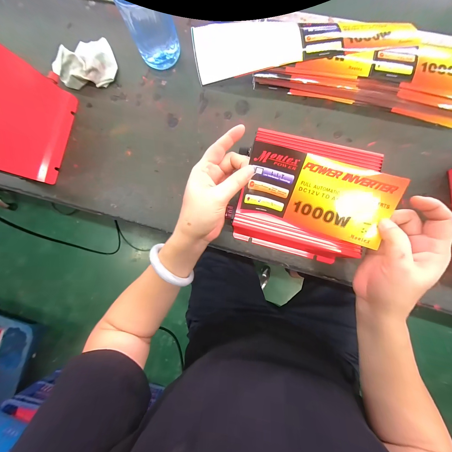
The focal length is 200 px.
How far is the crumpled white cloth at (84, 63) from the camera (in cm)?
36.3
